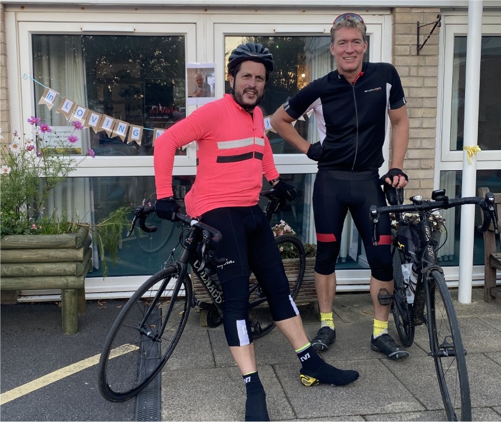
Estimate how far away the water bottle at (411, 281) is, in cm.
334.4
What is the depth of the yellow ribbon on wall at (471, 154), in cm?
460.5
